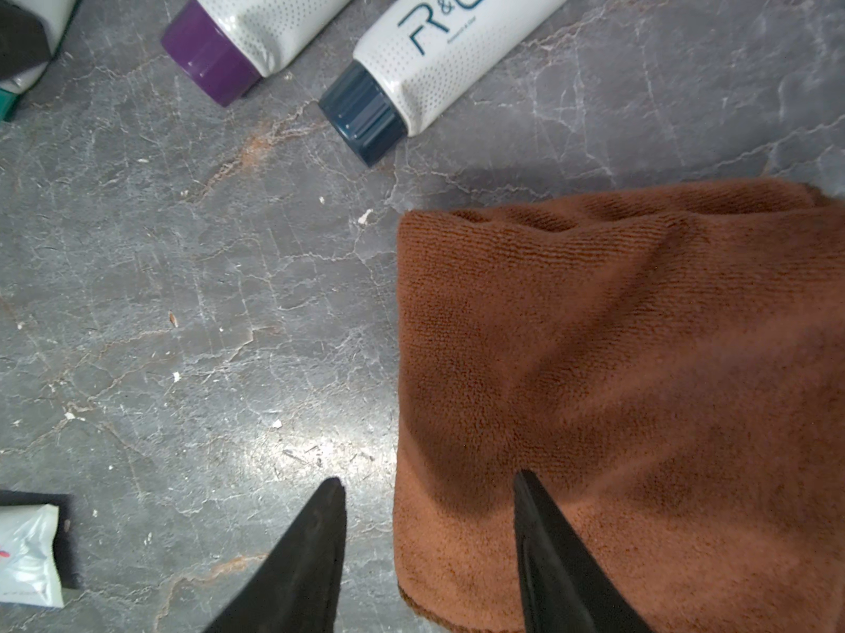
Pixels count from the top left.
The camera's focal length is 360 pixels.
**Question:** Distance the end effector must still advance to draw level with the tube at [432, 45]?
[a] 7.0 cm
[b] 1.4 cm
[c] 2.4 cm
[d] 4.1 cm
**Answer:** a

**Question:** How far would the fingers have to move in a straight line to touch the brown cloth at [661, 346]?
[a] 8.5 cm
[b] 18.2 cm
**Answer:** a

**Question:** How should I move — left/right, up/down — so the gripper aims at the tube at [432, 45]?
[a] right by 0.1 cm, then up by 10.7 cm
[b] right by 0.1 cm, then down by 10.7 cm
**Answer:** a

